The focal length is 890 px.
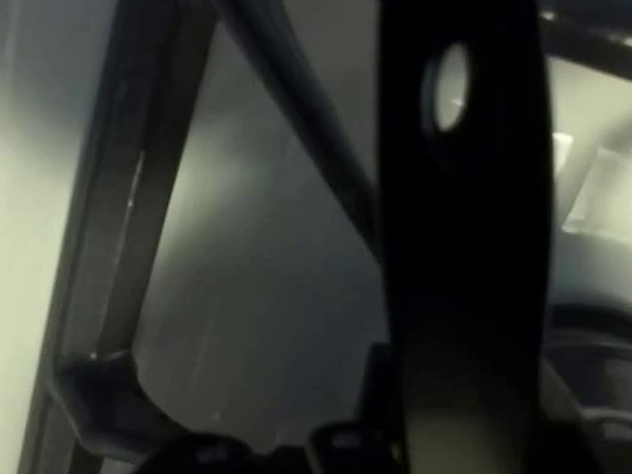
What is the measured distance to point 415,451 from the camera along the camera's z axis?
0.121m

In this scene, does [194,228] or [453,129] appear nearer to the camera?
[453,129]

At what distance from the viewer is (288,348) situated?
0.741 feet

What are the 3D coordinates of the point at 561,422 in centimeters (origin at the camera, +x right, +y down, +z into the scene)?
(3.6, 2.8, 13.2)

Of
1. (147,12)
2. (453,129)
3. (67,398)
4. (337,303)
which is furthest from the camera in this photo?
(337,303)

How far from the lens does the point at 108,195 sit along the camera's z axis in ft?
0.623

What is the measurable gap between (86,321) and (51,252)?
0.018 metres

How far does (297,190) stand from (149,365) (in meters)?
0.059

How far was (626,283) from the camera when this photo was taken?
0.745 feet

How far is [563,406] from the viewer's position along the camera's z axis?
5.32 inches

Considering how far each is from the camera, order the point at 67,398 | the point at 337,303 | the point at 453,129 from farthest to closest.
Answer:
the point at 337,303
the point at 67,398
the point at 453,129

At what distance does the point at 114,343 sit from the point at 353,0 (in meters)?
0.094

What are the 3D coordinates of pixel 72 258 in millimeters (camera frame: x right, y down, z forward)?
(-55, 5, 197)

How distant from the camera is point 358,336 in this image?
0.740 ft

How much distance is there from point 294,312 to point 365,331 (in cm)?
1.9

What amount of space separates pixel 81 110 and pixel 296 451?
0.097m

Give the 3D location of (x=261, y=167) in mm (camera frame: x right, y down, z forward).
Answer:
(-12, -16, 203)

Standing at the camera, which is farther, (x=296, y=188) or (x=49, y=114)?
(x=296, y=188)

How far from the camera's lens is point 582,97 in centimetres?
20.5

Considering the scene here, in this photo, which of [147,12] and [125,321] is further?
[125,321]

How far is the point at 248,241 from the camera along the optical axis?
0.211 m

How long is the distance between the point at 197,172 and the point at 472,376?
3.97 inches

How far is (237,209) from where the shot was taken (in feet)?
0.680
